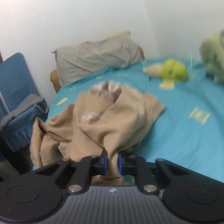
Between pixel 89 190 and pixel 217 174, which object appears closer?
pixel 89 190

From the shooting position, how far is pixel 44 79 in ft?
3.383

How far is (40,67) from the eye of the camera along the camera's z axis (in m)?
0.982

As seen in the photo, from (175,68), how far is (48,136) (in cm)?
47.6

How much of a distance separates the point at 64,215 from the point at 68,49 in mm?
1034

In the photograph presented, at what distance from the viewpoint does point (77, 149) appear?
179mm

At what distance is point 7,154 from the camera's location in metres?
0.491

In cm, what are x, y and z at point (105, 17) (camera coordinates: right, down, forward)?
(-6.6, -88.3, 96.1)

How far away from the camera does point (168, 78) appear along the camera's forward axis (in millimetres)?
455

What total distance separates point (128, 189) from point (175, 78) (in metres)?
0.482

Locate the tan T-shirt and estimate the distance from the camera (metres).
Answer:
(104,119), 0.186 metres

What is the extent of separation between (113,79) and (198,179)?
682 mm

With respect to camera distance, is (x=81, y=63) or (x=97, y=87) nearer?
(x=97, y=87)

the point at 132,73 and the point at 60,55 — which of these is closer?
the point at 132,73

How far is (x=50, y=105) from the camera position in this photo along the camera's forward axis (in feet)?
3.671

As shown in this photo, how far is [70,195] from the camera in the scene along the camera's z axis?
0.051 meters

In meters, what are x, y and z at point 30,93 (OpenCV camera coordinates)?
(-0.748, -0.183, 0.997)

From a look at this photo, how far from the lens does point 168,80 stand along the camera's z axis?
45.3 cm
